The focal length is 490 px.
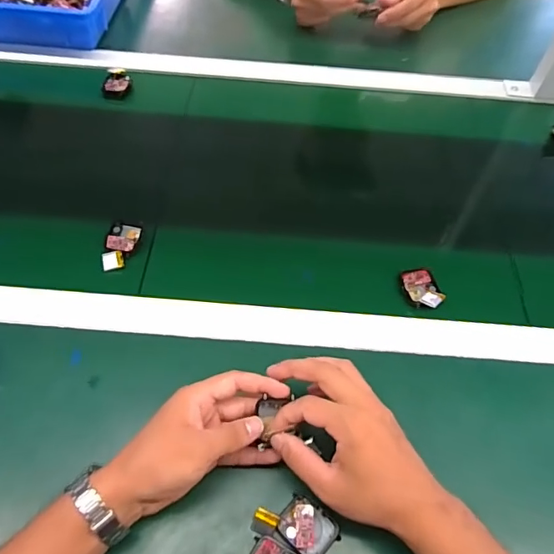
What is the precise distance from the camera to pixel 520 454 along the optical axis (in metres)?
0.426

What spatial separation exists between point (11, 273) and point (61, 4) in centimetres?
39.3

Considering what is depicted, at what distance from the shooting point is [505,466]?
0.420 metres

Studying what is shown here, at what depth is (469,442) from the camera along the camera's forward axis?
1.411 feet

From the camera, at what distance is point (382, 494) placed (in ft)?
1.092

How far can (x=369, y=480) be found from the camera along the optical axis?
1.099ft

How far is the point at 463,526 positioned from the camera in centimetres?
33.0

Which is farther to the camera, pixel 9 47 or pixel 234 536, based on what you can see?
pixel 9 47

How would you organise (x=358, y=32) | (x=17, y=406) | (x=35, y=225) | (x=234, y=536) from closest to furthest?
1. (x=234, y=536)
2. (x=17, y=406)
3. (x=35, y=225)
4. (x=358, y=32)

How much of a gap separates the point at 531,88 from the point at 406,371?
0.512 metres

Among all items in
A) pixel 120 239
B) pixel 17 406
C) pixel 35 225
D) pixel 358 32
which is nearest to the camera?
pixel 17 406

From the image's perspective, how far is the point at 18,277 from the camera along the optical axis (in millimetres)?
637

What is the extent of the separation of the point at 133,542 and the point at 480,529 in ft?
0.842

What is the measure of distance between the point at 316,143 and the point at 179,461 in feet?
2.972

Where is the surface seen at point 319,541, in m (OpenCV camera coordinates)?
(0.033, 0.207, 0.375)

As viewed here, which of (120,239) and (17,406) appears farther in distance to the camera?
(120,239)

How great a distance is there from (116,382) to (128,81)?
1.455 feet

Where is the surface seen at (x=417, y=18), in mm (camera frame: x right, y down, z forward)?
(213, -391, 755)

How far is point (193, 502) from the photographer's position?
390mm

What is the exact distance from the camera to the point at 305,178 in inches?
48.23

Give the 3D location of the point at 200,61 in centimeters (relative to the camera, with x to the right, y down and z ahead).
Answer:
(-11.6, -32.5, 74.4)

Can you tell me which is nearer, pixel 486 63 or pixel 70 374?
pixel 70 374

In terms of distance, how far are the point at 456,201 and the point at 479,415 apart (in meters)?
0.640
